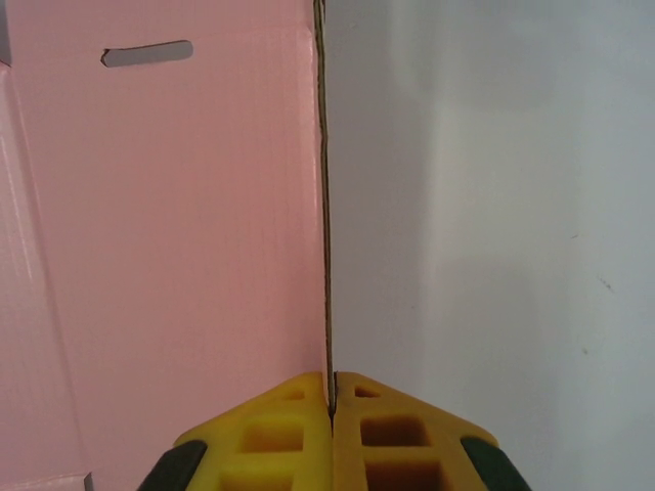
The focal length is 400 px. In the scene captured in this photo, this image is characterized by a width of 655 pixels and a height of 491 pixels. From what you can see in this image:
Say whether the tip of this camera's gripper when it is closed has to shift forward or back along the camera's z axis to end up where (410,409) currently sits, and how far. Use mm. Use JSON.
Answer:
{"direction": "back", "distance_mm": 20}

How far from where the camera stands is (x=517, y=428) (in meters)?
0.21

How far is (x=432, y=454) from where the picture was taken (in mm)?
60

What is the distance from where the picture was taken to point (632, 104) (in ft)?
0.72

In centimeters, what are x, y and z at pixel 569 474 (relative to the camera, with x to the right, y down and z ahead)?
(13.8, 13.2, 22.8)

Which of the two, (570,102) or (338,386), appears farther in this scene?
(570,102)

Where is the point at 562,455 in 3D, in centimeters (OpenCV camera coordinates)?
(13.2, 12.0, 22.5)

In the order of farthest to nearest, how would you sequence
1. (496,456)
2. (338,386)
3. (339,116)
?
(339,116) → (338,386) → (496,456)

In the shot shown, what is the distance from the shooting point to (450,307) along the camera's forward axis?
19.6 centimetres

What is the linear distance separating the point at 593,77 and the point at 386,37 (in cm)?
12.0

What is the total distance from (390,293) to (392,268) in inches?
0.45

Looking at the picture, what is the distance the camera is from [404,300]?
0.618ft

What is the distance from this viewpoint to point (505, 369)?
209 millimetres

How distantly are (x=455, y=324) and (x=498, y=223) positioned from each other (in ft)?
0.18

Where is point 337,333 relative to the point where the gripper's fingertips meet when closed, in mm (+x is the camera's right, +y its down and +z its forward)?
(2, 4, 86)

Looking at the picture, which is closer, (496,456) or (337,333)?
(496,456)

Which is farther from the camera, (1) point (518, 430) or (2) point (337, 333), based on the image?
(1) point (518, 430)

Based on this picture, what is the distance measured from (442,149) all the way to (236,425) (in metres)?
0.16

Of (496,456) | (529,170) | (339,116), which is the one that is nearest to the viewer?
(496,456)

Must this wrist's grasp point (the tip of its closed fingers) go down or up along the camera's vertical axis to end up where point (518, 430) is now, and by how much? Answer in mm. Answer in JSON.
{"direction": "down", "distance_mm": 65}

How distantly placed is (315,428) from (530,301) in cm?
17.8

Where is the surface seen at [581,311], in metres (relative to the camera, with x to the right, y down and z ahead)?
(0.140, 0.037, 0.220)

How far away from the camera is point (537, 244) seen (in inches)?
8.18

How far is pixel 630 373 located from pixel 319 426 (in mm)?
250

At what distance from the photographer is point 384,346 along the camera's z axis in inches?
7.36

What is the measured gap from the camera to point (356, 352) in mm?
183

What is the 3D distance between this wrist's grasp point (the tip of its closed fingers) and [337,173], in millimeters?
104
